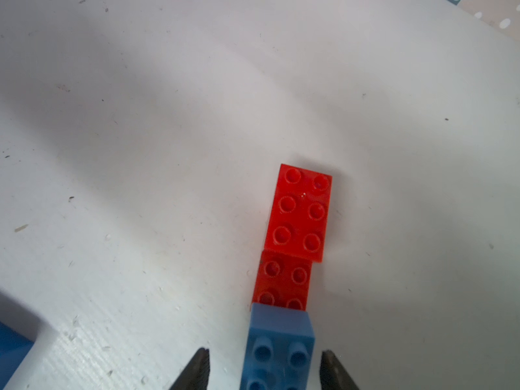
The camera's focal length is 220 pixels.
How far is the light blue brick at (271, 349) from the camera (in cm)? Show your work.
Actual span ≈ 3.0 cm
Edge pixels: (246, 346), (311, 356)
Span in pixels = √((311 - 246)² + (356 - 346)²) = 66 px
Depth = focal length × actual span / span in pixels = 220 × 3.0 / 66 = 10.0 cm
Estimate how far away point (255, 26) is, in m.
0.215
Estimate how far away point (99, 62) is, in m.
0.189
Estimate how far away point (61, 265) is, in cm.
14.0
